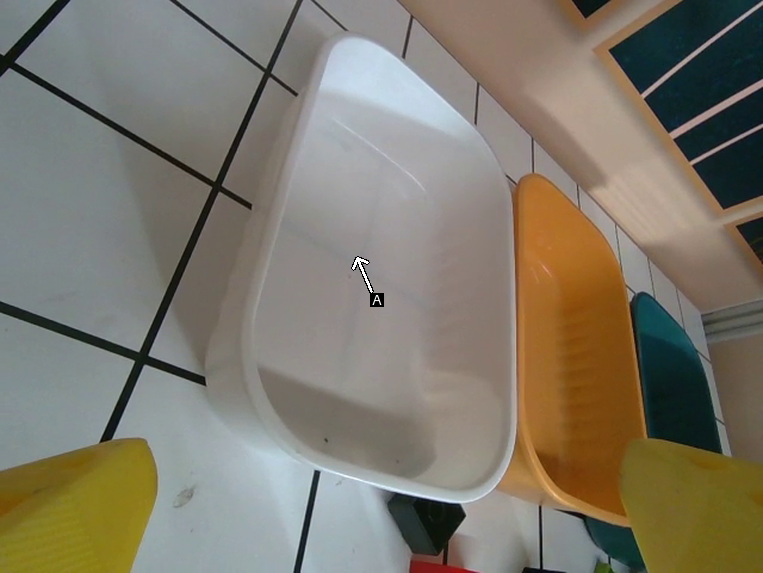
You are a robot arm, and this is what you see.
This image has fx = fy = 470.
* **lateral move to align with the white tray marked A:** 1.6 centimetres left.
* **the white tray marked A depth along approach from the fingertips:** 21.0 centimetres.
